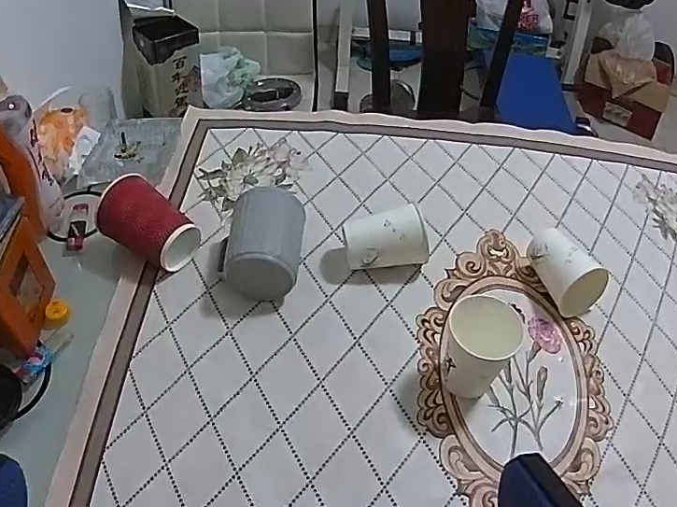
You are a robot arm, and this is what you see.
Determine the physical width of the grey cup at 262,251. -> 0.077 m
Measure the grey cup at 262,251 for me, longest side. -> 0.122 m
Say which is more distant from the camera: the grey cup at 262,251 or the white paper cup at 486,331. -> The grey cup
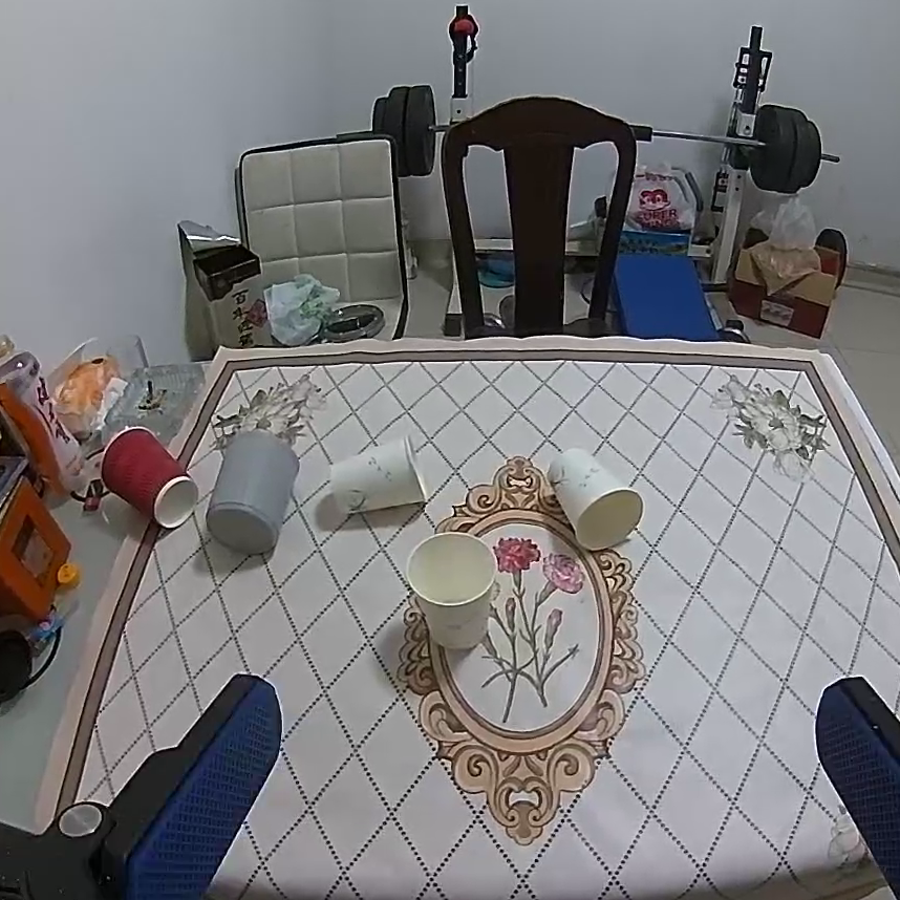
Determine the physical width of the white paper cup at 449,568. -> 0.066 m
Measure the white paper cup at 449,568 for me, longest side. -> 0.098 m
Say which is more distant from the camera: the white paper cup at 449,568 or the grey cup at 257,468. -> The grey cup
